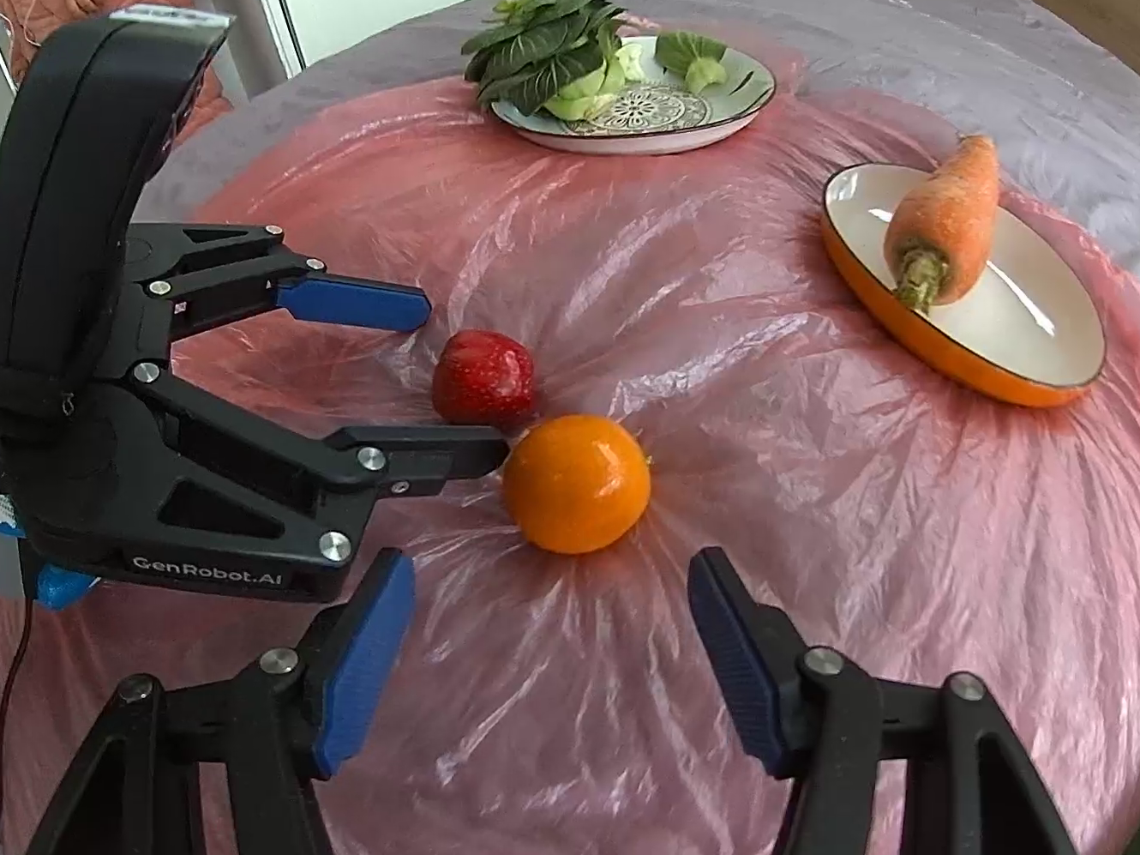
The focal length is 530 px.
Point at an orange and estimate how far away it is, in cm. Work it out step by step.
Position in the image: (578, 484)
Edges: (515, 521), (639, 445)
Apparent size = sqrt((639 - 515)**2 + (521 - 445)**2) = 145 px
Real size ~ 4.0 cm
Distance = focal length * real size / apparent size = 530 * 4.0 / 145 = 14.6 cm
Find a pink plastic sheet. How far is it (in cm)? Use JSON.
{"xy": [555, 789], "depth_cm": 11.1}
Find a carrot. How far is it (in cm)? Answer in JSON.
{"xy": [940, 231], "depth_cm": 16.0}
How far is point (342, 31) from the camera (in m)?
0.72
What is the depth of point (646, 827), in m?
0.10
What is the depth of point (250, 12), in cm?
63.4
